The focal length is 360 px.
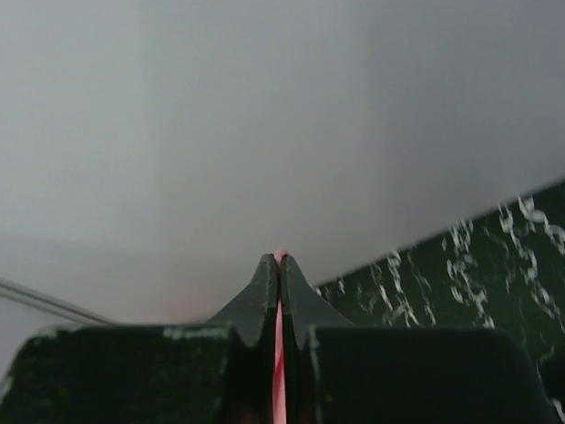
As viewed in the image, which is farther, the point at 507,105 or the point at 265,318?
the point at 507,105

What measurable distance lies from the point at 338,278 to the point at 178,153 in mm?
460

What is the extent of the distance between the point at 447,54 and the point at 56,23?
0.47 meters

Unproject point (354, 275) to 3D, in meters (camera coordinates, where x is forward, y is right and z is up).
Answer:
(0.789, 0.161, -0.142)

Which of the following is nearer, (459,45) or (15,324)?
(459,45)

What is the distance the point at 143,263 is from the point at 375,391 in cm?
82.6

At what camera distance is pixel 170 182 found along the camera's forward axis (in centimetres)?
60.5

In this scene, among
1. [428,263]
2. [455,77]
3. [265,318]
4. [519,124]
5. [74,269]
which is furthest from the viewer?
[74,269]

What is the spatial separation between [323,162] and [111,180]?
0.36 metres

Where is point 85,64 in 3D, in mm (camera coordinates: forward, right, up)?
(453, -251, 188)

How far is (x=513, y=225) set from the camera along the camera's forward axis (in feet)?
1.99

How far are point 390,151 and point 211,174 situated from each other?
0.949 feet

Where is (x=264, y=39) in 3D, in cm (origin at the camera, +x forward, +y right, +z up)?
(43.2, -2.1, 20.8)

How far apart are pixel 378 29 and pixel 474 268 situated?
0.43 metres

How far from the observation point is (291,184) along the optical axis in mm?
609

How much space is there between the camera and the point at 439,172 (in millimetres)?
589

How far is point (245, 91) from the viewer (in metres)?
0.48

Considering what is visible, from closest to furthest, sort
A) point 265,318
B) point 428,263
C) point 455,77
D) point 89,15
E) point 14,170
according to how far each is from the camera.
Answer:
point 265,318 < point 89,15 < point 455,77 < point 14,170 < point 428,263

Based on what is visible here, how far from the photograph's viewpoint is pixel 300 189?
2.021 ft

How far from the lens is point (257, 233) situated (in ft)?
2.32

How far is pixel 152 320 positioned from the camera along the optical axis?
1.00 metres

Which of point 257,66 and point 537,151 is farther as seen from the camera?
point 537,151

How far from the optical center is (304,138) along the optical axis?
537mm
